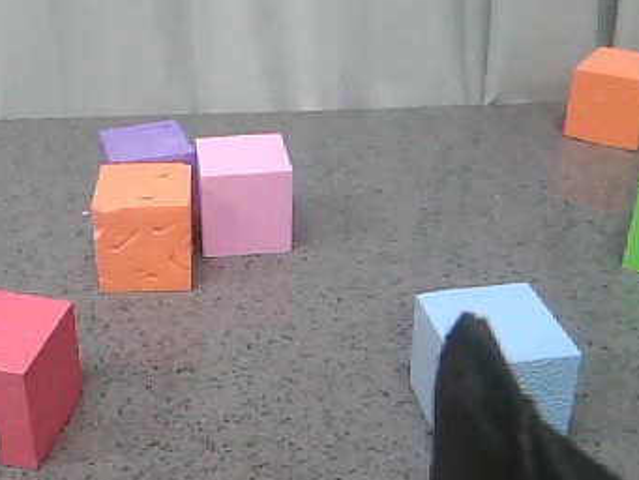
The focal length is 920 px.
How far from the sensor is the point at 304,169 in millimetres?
731

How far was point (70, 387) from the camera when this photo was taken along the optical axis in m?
0.47

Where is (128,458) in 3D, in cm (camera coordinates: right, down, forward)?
(-9.5, 10.9, 45.2)

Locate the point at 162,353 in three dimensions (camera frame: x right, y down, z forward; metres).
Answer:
(-0.091, 0.065, 0.524)

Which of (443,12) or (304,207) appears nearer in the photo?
(304,207)

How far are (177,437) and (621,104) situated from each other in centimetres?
46.9

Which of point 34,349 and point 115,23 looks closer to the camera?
point 34,349

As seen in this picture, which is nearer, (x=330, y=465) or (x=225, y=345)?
(x=330, y=465)

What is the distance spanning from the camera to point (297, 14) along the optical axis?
31.24 inches

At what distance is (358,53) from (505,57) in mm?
128

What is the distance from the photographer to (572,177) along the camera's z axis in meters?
0.72

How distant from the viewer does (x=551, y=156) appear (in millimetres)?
755

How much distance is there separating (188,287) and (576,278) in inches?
9.66

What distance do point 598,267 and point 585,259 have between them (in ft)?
0.04

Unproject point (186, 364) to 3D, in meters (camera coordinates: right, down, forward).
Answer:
(-0.075, 0.070, 0.515)

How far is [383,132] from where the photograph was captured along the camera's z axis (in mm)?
796

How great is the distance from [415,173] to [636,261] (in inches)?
7.28

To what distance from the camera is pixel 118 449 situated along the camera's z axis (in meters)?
0.46

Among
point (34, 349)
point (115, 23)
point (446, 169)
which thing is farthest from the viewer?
point (115, 23)

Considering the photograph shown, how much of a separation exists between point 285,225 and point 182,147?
90mm

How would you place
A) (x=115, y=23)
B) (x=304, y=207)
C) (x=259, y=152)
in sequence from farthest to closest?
1. (x=115, y=23)
2. (x=304, y=207)
3. (x=259, y=152)

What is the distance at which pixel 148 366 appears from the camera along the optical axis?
51.4 centimetres

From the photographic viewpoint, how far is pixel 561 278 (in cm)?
60.1
